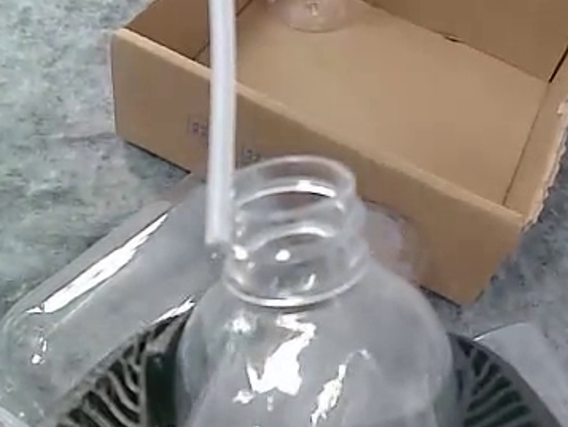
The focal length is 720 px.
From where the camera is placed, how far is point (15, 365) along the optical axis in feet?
0.742

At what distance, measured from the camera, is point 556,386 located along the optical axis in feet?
0.798

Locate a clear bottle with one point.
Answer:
[306,421]

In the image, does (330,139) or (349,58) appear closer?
(330,139)

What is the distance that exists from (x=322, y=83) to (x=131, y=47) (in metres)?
0.105

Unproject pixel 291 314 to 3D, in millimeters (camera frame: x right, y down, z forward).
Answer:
(1, 16, 111)

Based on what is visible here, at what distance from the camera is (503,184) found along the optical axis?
11.97 inches

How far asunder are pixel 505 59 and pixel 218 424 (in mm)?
286

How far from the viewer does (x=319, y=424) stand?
109 mm

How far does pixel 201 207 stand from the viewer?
26.8 centimetres

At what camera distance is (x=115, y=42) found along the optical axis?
253 millimetres

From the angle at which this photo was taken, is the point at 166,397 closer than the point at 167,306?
Yes

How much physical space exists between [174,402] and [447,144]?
0.735ft

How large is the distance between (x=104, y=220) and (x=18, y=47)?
0.101 m

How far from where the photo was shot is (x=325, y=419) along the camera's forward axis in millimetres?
109

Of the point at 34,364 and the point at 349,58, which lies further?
the point at 349,58

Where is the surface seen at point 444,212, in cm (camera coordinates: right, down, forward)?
(5.4, 0.0, 24.1)

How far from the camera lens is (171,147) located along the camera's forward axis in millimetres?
277
